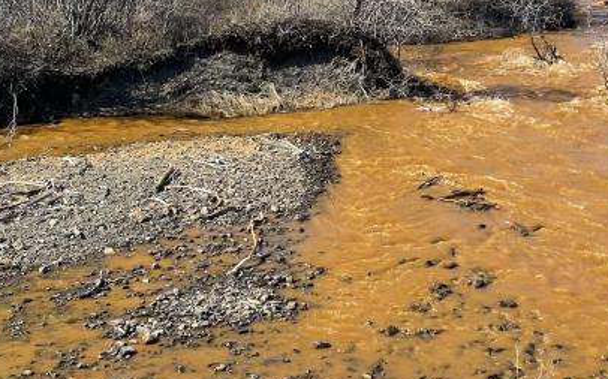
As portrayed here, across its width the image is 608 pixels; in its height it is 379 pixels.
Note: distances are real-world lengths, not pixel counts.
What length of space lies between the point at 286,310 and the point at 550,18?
1741 centimetres

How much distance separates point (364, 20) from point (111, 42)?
4.80 metres

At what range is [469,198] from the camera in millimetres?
10131

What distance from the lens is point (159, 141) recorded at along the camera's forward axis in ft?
42.0

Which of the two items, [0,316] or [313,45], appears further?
[313,45]

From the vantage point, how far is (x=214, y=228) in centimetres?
918

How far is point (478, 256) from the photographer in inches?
335

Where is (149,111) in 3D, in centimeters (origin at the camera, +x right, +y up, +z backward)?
(-275, 139, -1481)

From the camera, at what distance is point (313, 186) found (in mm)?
10669

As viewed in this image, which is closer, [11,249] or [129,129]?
[11,249]

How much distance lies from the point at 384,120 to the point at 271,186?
4.13 meters

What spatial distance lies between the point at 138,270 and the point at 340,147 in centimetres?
504

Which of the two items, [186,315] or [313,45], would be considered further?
[313,45]

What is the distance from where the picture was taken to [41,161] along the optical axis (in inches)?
458

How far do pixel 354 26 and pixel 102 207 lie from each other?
7.36m

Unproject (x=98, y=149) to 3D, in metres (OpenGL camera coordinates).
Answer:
(-3.07, 0.61, -12.50)

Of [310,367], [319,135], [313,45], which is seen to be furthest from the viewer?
[313,45]

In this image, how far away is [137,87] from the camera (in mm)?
15064

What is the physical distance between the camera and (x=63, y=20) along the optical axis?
15.7m

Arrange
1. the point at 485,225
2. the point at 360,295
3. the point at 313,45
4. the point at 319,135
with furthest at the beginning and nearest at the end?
the point at 313,45, the point at 319,135, the point at 485,225, the point at 360,295

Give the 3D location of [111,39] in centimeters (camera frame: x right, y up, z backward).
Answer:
(-365, 285, -1581)

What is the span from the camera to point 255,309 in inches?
290

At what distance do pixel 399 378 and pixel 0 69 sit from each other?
10330mm
